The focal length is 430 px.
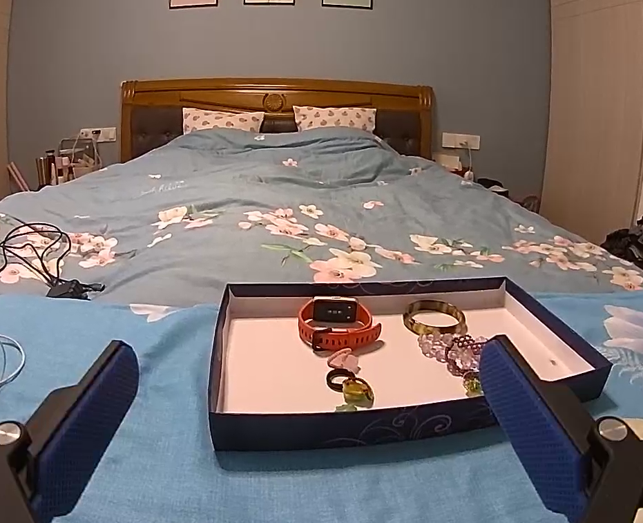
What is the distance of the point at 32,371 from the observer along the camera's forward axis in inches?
10.74

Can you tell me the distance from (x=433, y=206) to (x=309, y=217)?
0.488 meters

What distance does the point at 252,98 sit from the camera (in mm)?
2183

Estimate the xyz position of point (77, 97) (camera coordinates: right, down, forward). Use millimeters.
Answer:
(-1511, -984, 2167)

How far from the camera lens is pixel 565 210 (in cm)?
232.7

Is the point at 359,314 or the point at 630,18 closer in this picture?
the point at 359,314

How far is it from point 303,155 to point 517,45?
1621 mm

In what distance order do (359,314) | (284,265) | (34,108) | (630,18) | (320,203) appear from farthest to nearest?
(34,108) > (630,18) > (320,203) > (284,265) > (359,314)

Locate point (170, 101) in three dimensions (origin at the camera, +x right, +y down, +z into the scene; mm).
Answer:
(-840, -878, 2137)

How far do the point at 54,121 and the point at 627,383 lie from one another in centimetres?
290.6

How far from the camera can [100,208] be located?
1039 mm

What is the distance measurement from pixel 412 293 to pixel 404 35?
7.365 feet

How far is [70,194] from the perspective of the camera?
1.137 meters

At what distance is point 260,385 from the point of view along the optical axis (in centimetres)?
30.4

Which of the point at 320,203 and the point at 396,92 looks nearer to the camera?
the point at 320,203

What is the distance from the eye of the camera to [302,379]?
12.38 inches

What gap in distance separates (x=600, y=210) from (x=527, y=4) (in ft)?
4.558

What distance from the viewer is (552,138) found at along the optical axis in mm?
2400

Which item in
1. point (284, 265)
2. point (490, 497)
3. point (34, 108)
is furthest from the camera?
point (34, 108)

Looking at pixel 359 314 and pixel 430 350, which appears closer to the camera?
pixel 430 350

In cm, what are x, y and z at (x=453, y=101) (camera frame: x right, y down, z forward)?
(80.2, -94.3, 234.6)

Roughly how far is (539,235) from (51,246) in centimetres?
120.8

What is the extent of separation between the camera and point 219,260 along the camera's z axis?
0.647 meters
